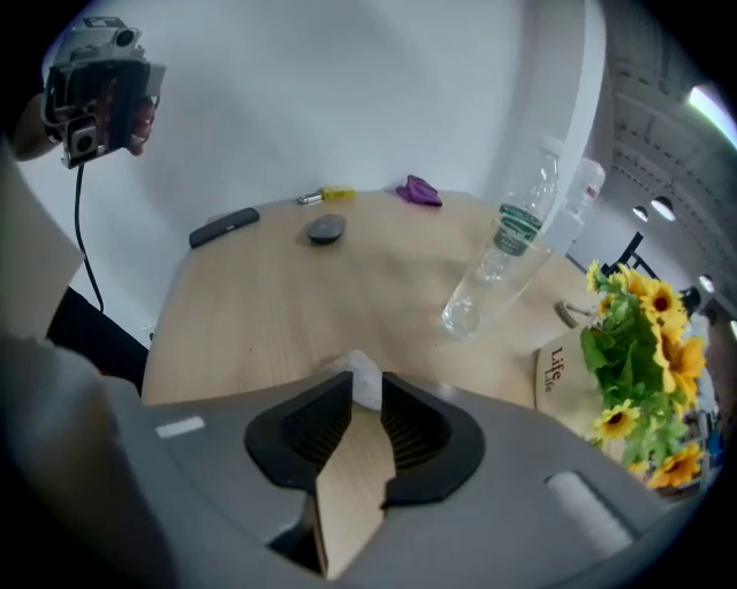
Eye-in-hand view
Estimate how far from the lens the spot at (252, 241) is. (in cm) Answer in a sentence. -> From where the picture was taken, the spot at (252, 241) is about 29.4 centimetres away.
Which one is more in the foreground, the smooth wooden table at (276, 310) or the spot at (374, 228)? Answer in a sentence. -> Of the smooth wooden table at (276, 310) and the spot at (374, 228), the lower depth value goes to the smooth wooden table at (276, 310).
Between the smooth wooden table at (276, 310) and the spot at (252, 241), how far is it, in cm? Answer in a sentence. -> The actual distance between the spot at (252, 241) and the smooth wooden table at (276, 310) is close to 19.4 centimetres.
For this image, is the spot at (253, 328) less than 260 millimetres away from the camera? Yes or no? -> yes
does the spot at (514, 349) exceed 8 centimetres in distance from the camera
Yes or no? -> yes
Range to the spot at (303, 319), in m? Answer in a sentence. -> The estimated depth of the spot at (303, 319) from the camera is 0.189 metres.
